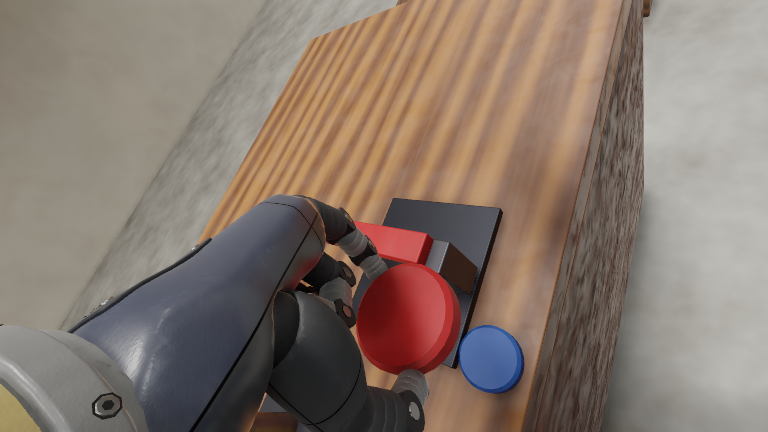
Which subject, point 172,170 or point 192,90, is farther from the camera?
point 192,90

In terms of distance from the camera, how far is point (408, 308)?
0.179m

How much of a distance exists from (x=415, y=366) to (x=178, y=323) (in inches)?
4.79

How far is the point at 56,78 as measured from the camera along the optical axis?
3332 millimetres

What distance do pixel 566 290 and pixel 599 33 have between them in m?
0.325

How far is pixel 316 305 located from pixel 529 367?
0.278 m

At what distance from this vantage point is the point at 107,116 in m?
3.656

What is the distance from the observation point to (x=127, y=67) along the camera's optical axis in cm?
373.8

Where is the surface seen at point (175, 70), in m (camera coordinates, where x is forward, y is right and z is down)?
(4.086, -2.555, -1.783)

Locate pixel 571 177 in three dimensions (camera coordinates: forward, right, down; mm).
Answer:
(359, 202, -42)

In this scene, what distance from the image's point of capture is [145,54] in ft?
12.622

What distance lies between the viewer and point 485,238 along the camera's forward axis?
0.371m

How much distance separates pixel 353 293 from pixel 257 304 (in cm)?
38.5

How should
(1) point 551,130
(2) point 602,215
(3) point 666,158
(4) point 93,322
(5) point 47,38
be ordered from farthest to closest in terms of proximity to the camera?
(5) point 47,38, (3) point 666,158, (2) point 602,215, (1) point 551,130, (4) point 93,322

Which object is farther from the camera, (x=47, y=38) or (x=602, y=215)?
(x=47, y=38)

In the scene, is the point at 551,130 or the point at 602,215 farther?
the point at 602,215

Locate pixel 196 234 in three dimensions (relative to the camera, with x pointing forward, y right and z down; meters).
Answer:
(2.658, -1.495, 0.148)

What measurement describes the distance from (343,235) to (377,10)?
2909 millimetres

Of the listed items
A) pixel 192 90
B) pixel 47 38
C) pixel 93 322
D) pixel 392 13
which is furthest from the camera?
pixel 192 90

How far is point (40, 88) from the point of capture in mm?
3258

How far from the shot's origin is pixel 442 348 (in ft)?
0.532

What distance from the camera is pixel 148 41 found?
3.855m

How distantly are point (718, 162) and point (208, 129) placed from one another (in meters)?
4.059
